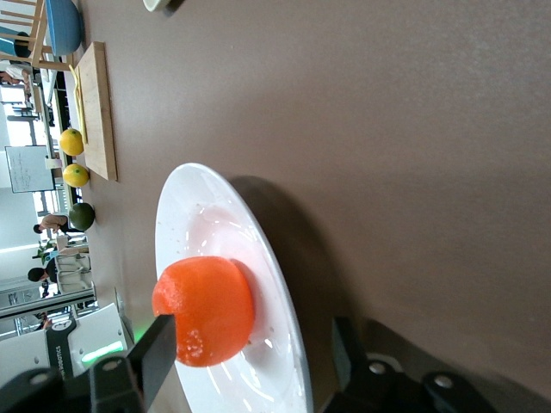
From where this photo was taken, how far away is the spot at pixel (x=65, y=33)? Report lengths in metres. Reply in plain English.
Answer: Seen from the camera, the spot at pixel (x=65, y=33) lies at a depth of 0.701 m.
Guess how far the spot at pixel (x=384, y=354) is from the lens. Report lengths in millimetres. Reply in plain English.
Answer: The camera is separated from the spot at pixel (x=384, y=354) by 149 mm.
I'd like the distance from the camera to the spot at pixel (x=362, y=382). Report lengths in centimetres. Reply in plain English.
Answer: In camera coordinates, the spot at pixel (x=362, y=382) has a depth of 10.2 cm.
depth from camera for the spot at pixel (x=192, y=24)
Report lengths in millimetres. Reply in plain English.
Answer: The z-distance from the camera to the spot at pixel (x=192, y=24) is 269 mm.
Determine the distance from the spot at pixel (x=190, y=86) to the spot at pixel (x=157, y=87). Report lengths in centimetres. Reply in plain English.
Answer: The distance separating the spot at pixel (x=190, y=86) and the spot at pixel (x=157, y=87) is roughly 9.4 cm.
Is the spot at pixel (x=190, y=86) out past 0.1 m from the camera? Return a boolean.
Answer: True
